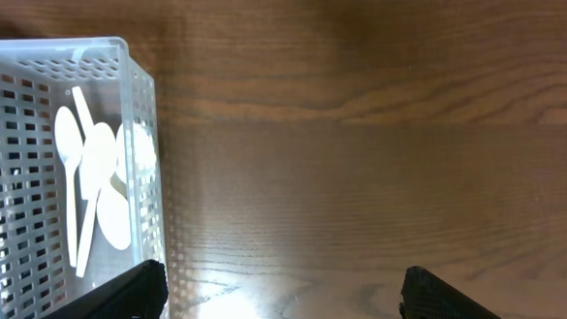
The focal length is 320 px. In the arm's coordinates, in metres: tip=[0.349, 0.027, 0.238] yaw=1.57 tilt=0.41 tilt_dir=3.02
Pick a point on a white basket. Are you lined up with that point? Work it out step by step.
White basket: pixel (33, 194)
Going straight down, the gripper lands at: (271, 199)
Gap right in the picture ≈ -0.227 m
Gap up in the picture ≈ 0.008 m
Picture right, in the arm's axes = (cos(yaw), sin(yaw)) = (cos(1.57), sin(1.57)) = (0.001, 1.000)
Picture up, in the arm's axes = (-sin(yaw), cos(yaw)) = (-1.000, 0.001)
Move = gap right · picture right + gap up · picture up = -0.227 · (0.001, 1.000) + 0.008 · (-1.000, 0.001) = (-0.008, -0.227) m
Target = tip + move = (0.349, 0.027) + (-0.008, -0.227) = (0.341, -0.200) m
Length of the move = √((-0.008)² + (-0.227)²) = 0.227 m
Lined up (within 0.02 m)? 0.227 ≥ 0.02, so no
